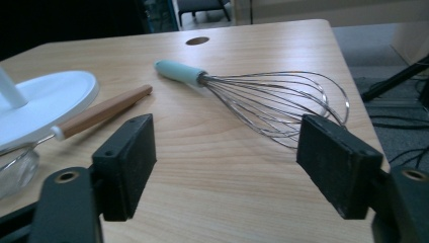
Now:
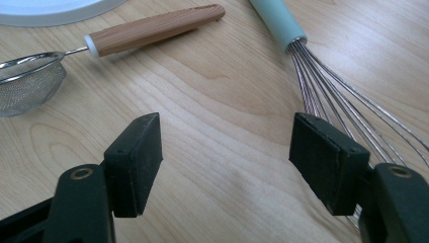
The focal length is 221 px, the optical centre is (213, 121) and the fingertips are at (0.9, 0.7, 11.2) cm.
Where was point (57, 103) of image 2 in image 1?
[33, 186]
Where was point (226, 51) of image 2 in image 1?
[160, 105]
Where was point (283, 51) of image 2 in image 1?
[197, 85]
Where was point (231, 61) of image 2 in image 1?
[166, 108]
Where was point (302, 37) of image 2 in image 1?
[202, 72]
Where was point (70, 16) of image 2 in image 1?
[40, 132]
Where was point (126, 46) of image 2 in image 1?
[85, 123]
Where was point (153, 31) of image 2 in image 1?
[103, 108]
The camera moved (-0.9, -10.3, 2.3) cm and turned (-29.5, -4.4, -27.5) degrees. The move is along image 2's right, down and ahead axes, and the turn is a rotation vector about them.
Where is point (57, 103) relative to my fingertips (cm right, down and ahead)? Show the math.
Match in image 1: (33, 186)
Lens distortion: small
With the camera's turn undone = (33, 186) rotated by (29.5, 4.4, 27.5) degrees = (64, -16)
Disparity in y = -16 − 103 = -119 px
Pixels from centre = -16 − 121 = -137 px
Depth = (focal length × move down − pixels from centre × move ahead) ÷ disparity = (221 × (-10.3) − (-137) × 2.3) ÷ (-119) = (-2276.3 − (-315.1)) ÷ (-119) = -1961.2 ÷ (-119) = 16.5 cm
Right of the camera ≈ -11.8 cm
Down from the camera ≈ -1.3 cm
From the fingertips = (right, down, depth) − fingertips = (-11.8, -1.3, 16.5) − (0.9, 0.7, 11.2) = (-12.7, -2.0, 5.3) cm
Would closing now pinch that exact spot? no
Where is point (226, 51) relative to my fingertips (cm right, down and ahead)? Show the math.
Match in image 1: (160, 105)
Lens distortion: small
With the camera's turn undone = (160, 105) rotated by (29.5, 4.4, 27.5) degrees = (215, -46)
Disparity in y = -46 − 51 = -97 px
Pixels from centre = -46 − 121 = -167 px
Depth = (focal length × move down − pixels from centre × move ahead) ÷ disparity = (221 × (-10.3) − (-167) × 2.3) ÷ (-97) = (-2276.3 − (-384.1)) ÷ (-97) = -1892.2 ÷ (-97) = 19.5 cm
Right of the camera = (x − centre x) × depth ÷ focal length = (226 − 213) × 19.5 ÷ 221 = 1.1 cm
Down from the camera = (y − centre y) × depth ÷ focal length = (51 − 121) × 19.5 ÷ 221 = -6.2 cm
From the fingertips = (right, down, depth) − fingertips = (1.1, -6.2, 19.5) − (0.9, 0.7, 11.2) = (0.2, -6.9, 8.3) cm
Would closing now pinch that exact spot? no
